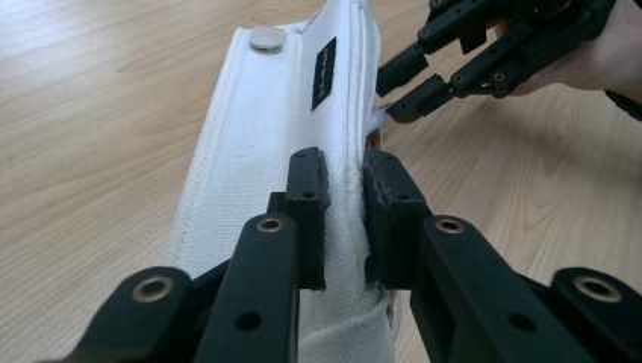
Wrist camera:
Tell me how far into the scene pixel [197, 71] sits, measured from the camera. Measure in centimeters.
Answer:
Somewhere near 24.3 cm.
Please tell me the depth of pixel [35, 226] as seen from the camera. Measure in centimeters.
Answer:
16.3 cm.
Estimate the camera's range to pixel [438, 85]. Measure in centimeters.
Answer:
It's roughly 20.9 cm from the lens.
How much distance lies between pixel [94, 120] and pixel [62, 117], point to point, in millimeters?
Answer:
Just about 17 mm.
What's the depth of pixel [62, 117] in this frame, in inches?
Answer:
7.8 in, roughly.
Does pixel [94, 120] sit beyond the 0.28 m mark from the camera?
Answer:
No.
